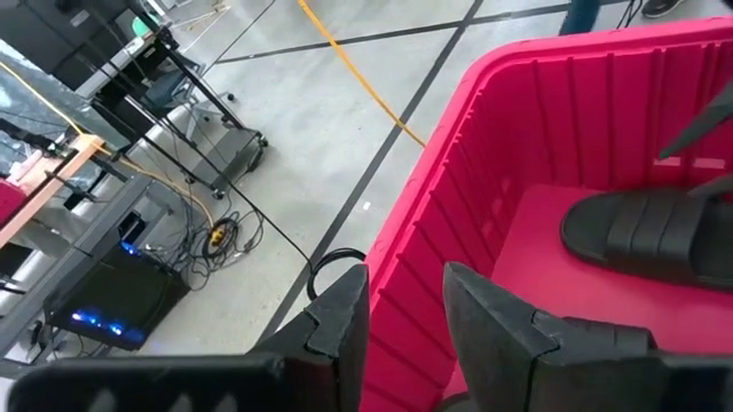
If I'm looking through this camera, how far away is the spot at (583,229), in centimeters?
40.3 centimeters.
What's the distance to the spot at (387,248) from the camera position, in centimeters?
29.6 centimeters.
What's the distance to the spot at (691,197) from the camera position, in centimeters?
35.2 centimeters.
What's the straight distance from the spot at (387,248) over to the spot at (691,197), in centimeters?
30.3 centimeters.
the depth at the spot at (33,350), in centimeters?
205.9 centimeters.
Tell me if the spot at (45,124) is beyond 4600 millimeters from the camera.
No.
